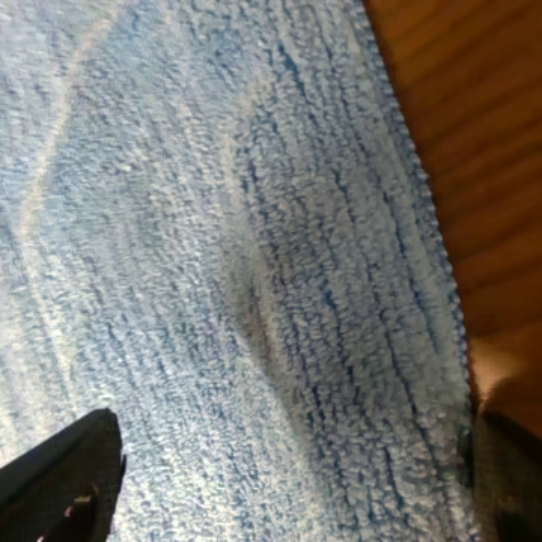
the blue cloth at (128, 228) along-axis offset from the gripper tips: 54 millimeters
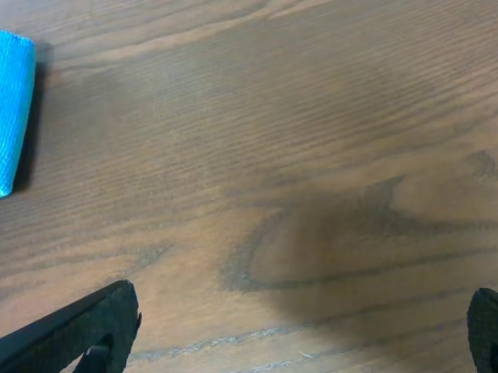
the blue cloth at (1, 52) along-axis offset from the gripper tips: 229 millimeters
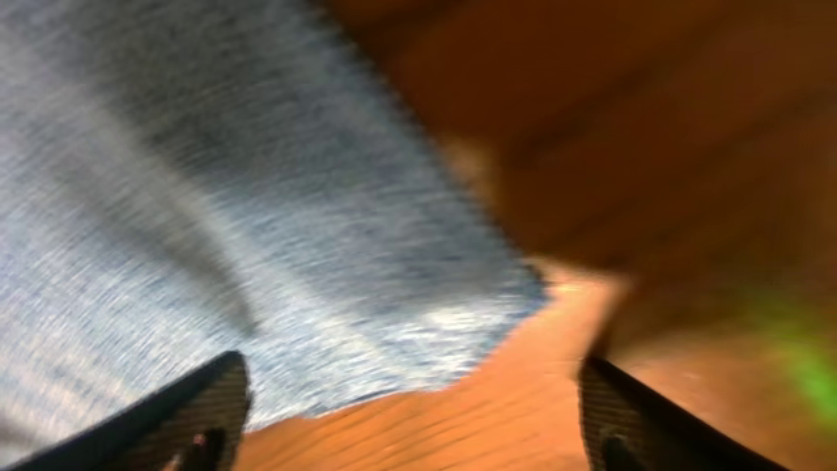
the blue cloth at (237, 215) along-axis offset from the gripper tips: 5 millimeters
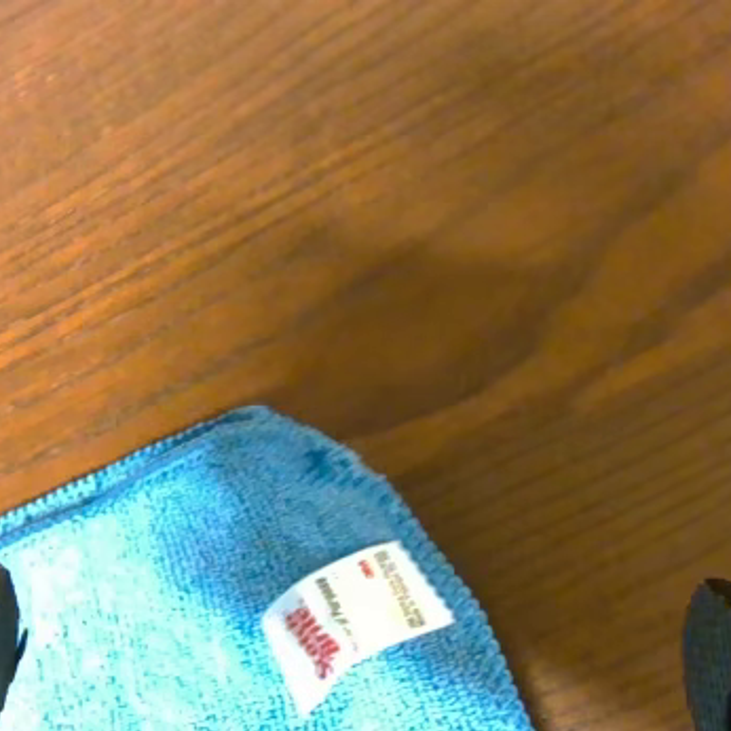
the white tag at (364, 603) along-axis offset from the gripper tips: 31 millimeters
